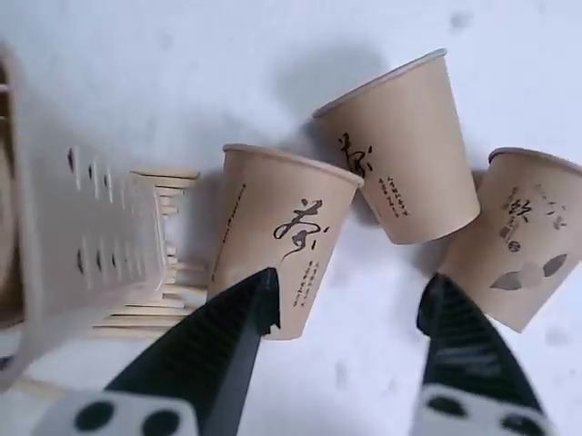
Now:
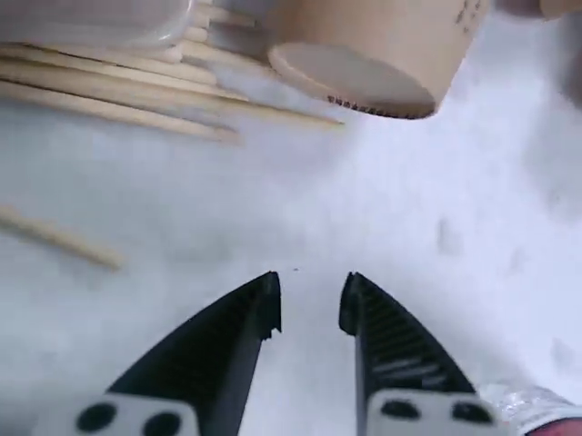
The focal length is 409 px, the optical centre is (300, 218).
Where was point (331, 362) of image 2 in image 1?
out of view
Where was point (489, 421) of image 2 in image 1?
on the gripper
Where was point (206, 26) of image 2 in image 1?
[174, 276]
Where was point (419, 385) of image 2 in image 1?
on the gripper
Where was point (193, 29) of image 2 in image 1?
[168, 279]
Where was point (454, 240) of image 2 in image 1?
[348, 376]
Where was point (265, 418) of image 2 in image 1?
out of view
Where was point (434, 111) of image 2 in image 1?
[298, 335]
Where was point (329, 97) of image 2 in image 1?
hidden
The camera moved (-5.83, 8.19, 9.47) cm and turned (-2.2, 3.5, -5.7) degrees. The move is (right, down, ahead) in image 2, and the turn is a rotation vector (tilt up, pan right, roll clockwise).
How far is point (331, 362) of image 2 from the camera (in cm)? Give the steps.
Match in image 1: out of view, so can't triangulate
Depth by eye ≈ 15.9 cm
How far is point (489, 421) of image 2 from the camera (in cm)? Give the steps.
Match in image 1: it moves with the camera, so can't triangulate
Depth by eye ≈ 7.3 cm
